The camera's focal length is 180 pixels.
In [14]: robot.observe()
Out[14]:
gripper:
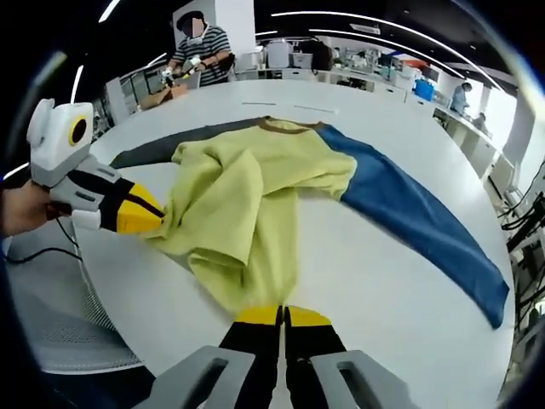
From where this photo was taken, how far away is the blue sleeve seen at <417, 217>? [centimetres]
16.9
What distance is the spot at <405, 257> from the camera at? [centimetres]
14.4
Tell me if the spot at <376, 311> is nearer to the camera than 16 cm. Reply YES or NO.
YES
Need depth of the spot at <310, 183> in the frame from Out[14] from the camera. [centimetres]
19.7
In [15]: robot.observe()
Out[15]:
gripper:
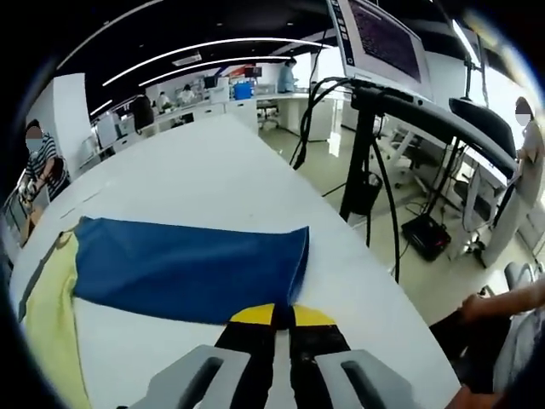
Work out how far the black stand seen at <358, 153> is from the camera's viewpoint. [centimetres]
38.7
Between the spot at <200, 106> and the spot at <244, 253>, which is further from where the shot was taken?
spot at <200, 106>
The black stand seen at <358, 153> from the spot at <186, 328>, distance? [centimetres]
45.5
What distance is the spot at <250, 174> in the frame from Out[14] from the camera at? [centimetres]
16.2
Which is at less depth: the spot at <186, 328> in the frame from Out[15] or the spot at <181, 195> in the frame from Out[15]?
spot at <186, 328> in the frame from Out[15]
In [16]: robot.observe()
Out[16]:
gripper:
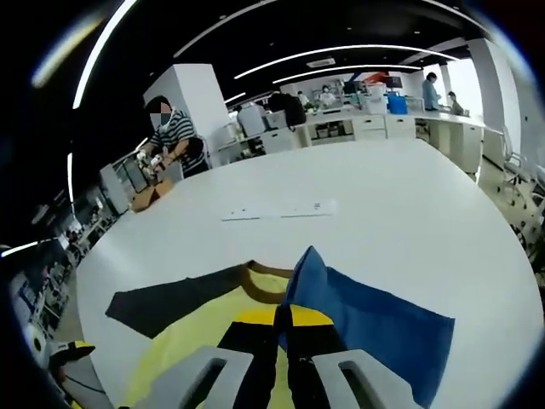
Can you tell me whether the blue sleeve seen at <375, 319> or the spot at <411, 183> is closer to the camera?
blue sleeve seen at <375, 319>
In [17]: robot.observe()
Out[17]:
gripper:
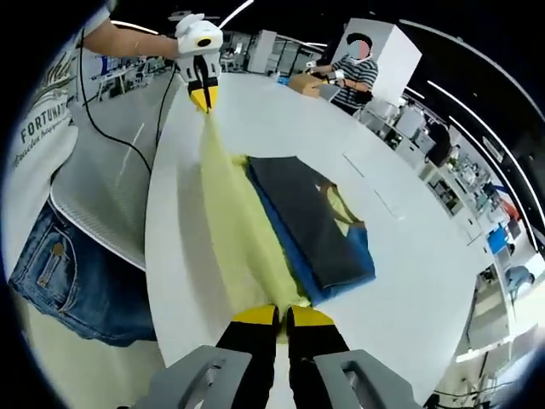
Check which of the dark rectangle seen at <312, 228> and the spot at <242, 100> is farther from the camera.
spot at <242, 100>
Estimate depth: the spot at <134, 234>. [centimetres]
21.3
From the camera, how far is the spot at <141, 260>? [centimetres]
20.4
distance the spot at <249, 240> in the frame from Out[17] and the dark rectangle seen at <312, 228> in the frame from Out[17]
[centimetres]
18.2
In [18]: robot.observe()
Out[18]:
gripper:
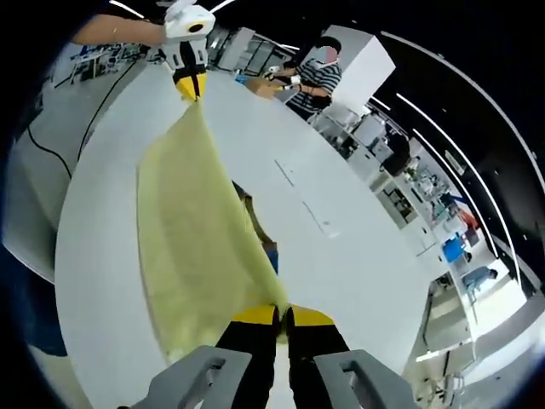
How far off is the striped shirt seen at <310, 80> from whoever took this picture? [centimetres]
114.1
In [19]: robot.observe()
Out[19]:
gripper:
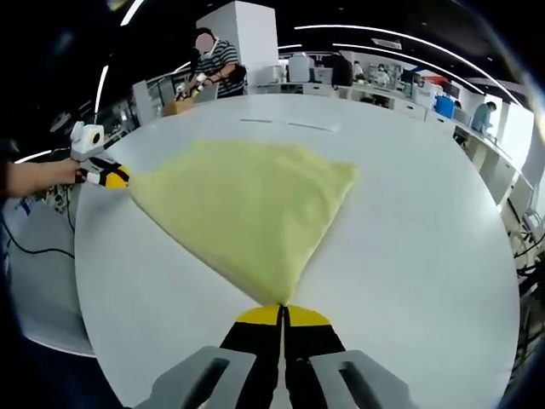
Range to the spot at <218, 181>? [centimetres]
22.2
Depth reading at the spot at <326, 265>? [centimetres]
13.5
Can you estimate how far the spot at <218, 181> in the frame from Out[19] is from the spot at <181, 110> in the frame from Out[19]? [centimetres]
120.7
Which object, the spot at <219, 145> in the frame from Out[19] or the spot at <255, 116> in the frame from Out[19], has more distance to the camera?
spot at <255, 116> in the frame from Out[19]
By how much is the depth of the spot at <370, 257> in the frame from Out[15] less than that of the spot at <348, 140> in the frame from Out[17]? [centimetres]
54.3
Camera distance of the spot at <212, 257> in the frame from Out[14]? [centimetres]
13.8
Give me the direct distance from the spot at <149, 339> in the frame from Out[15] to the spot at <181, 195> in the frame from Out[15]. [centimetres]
20.8
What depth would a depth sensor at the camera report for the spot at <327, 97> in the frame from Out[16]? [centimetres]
437.4
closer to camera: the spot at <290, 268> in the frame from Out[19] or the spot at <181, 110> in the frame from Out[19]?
spot at <290, 268> in the frame from Out[19]
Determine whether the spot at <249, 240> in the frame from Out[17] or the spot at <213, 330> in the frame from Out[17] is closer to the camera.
spot at <249, 240> in the frame from Out[17]
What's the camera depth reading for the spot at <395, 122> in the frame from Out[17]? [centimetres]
188.2
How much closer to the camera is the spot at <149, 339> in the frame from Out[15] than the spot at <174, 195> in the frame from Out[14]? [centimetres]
7.8
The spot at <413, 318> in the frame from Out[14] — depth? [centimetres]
10.4
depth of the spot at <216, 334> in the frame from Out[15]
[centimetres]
10.5
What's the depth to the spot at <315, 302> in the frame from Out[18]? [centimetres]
29.9
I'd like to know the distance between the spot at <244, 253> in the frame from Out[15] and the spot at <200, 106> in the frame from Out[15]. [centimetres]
236.1
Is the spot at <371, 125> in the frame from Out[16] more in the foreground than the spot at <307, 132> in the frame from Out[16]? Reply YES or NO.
YES
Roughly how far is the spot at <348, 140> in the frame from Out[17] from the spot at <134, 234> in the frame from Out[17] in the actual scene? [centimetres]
80.0
